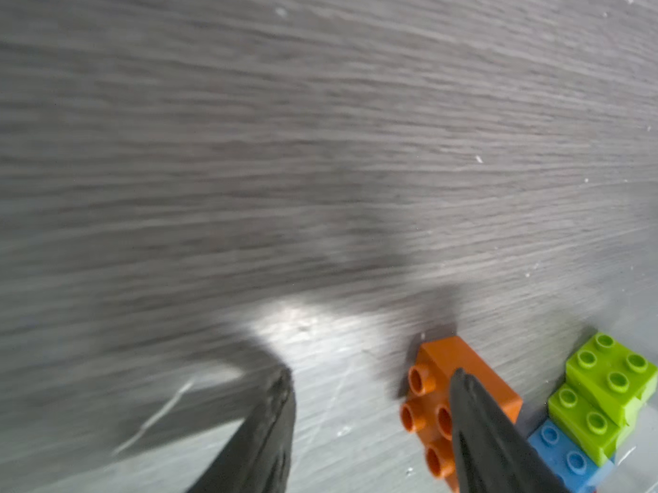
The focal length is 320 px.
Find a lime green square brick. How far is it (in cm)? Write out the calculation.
Location: (612, 374)
Opposite edges: (592, 403), (631, 351)
Size in pixels = sqrt((631 - 592)^2 + (403 - 351)^2) = 65 px
Physical size ≈ 3.4 cm
Distance = focal length * physical size / size in pixels = 320 * 3.4 / 65 = 16.7 cm
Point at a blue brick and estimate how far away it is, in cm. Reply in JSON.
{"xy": [561, 453], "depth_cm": 18.1}
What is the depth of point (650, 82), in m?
0.131
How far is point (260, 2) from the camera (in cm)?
6.2
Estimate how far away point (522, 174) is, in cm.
11.2
